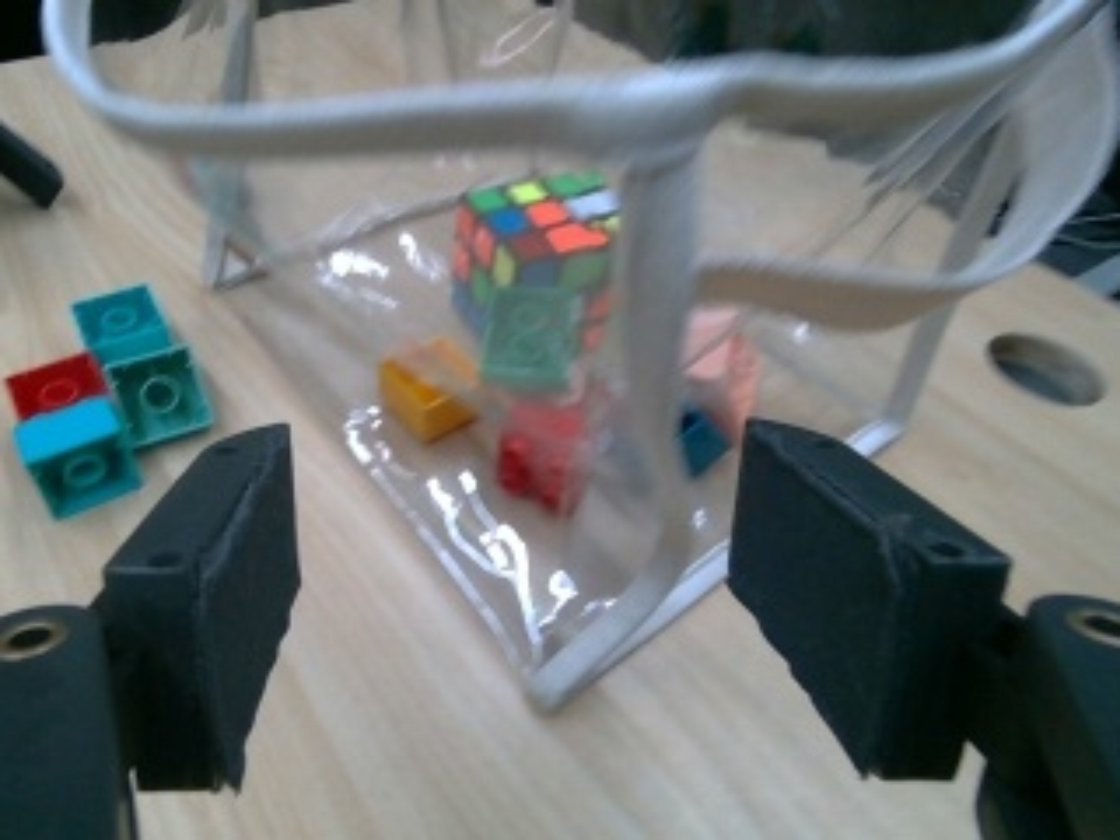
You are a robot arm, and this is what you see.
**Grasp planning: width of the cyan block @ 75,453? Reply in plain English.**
The span of the cyan block @ 75,453 from edge to edge is 0.032 metres.

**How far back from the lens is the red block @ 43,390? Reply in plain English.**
The red block @ 43,390 sits 0.276 metres from the camera.

